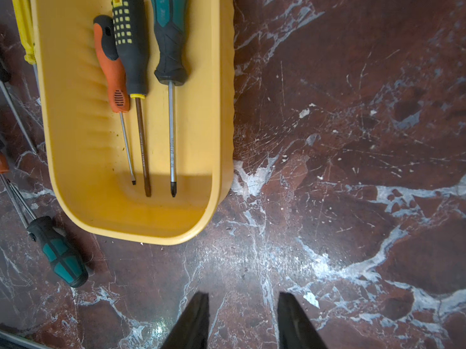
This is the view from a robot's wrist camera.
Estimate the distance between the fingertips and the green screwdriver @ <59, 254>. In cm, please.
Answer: 28.5
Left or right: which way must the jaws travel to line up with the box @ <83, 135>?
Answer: left
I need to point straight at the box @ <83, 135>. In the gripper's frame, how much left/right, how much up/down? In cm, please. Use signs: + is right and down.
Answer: -15.7, -3.0
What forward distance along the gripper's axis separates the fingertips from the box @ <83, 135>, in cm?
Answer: 14.1
